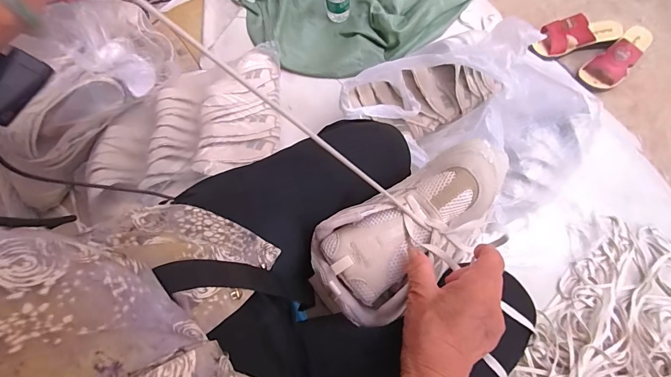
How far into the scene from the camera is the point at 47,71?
33.7 cm

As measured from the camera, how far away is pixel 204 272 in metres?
0.301

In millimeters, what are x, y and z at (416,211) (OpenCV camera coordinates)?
(82, 23, 365)

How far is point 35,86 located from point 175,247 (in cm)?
20.5

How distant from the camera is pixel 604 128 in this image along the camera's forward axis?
0.791m

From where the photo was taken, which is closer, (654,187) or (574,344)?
(574,344)

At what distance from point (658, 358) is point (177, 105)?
1.063 m

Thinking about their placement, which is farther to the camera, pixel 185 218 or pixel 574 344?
pixel 574 344

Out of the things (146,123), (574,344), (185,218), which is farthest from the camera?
(146,123)

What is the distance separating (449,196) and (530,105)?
1.188ft

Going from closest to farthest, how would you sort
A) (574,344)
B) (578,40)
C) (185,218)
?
(185,218) → (574,344) → (578,40)

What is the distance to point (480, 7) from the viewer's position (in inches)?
39.84

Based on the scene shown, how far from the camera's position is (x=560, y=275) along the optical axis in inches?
30.05

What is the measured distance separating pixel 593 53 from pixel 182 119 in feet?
3.379

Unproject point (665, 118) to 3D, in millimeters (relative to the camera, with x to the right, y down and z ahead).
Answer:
(804, -170, 886)

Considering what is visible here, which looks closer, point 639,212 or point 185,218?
point 185,218

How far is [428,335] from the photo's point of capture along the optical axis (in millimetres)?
274

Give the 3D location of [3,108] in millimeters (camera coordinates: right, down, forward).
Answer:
(-297, -72, 320)

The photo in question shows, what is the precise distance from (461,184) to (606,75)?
31.87 inches

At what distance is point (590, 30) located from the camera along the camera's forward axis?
3.028 ft

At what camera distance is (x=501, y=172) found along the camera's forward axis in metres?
0.493

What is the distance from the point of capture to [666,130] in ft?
2.889

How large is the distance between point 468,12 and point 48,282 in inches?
43.44
